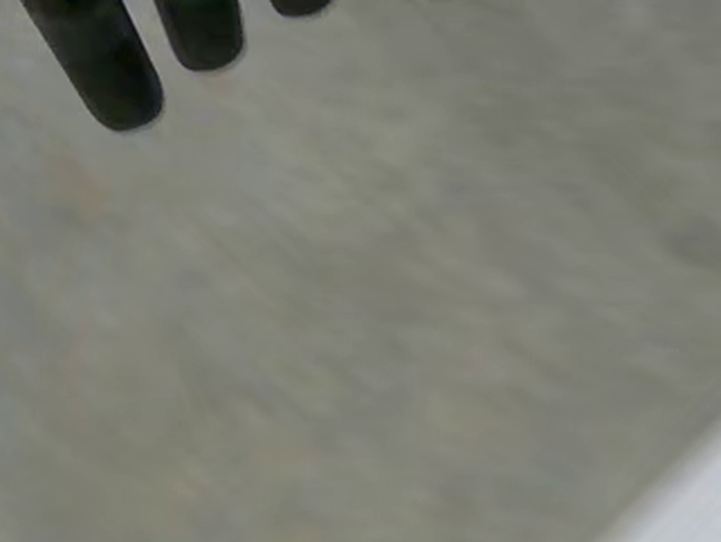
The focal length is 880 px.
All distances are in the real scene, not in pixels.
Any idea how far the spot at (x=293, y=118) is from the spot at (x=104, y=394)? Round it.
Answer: 21 cm
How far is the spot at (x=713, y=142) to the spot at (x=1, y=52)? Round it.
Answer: 46 cm
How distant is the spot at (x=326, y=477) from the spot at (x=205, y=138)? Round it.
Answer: 23 cm
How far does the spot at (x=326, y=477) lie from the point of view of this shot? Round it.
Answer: 57 cm
